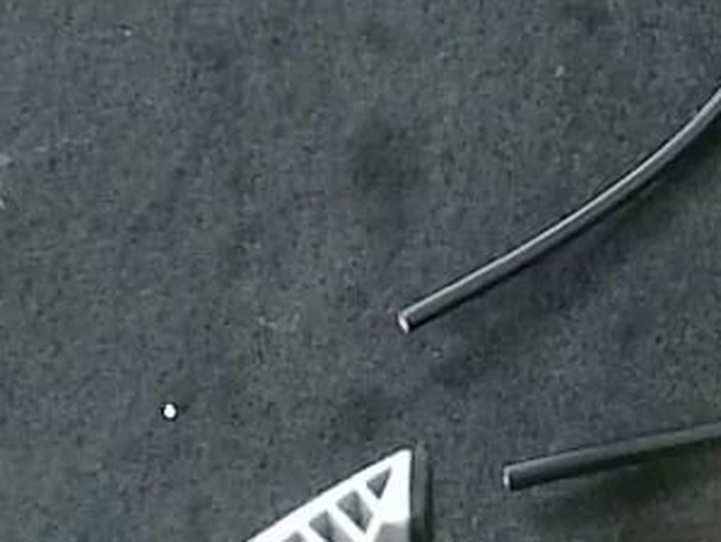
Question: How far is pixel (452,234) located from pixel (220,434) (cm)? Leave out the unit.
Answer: 4.7

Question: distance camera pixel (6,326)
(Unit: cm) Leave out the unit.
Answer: 18.6

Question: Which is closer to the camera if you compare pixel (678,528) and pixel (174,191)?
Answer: pixel (678,528)

